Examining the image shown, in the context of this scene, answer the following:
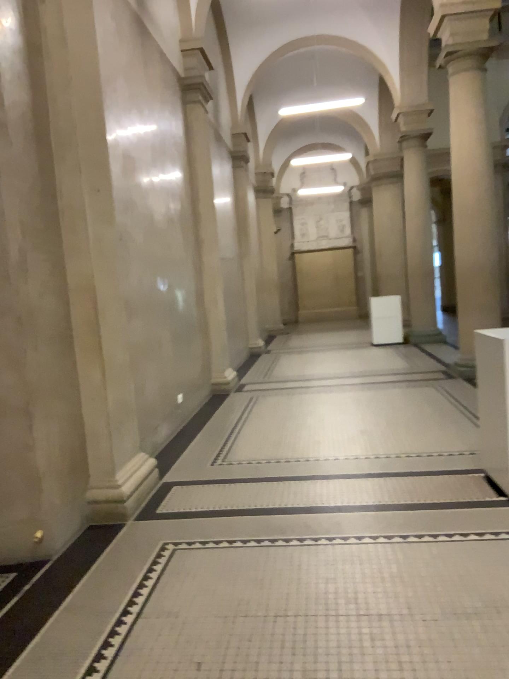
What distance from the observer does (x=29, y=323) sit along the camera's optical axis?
3172 millimetres

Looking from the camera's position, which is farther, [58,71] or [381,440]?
[381,440]

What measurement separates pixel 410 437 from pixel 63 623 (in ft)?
10.4

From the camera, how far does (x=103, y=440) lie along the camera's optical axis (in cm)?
374

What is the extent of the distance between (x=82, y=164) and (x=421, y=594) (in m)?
3.19

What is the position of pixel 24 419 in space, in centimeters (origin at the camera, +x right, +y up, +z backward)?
(-129, -45, -317)

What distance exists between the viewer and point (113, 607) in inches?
104

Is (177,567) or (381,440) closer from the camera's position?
(177,567)

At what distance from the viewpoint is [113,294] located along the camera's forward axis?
12.9 feet

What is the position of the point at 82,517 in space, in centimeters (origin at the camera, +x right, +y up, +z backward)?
(-110, -114, -362)

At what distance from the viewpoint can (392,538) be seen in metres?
3.10

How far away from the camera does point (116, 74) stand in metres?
4.52

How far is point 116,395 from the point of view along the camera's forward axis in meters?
3.90

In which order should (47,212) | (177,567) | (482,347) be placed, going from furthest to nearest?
(482,347)
(47,212)
(177,567)

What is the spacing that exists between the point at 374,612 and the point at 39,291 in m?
2.41

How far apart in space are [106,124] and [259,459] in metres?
2.80

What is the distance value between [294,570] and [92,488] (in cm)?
153

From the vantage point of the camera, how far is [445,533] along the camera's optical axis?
3104 millimetres

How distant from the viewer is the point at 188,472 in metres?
4.52

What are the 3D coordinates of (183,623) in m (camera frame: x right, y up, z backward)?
(-0.31, -1.23, -2.47)

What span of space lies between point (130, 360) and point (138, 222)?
1.31 m

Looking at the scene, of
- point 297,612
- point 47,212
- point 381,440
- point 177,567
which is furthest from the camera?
point 381,440

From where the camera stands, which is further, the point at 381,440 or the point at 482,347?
the point at 381,440
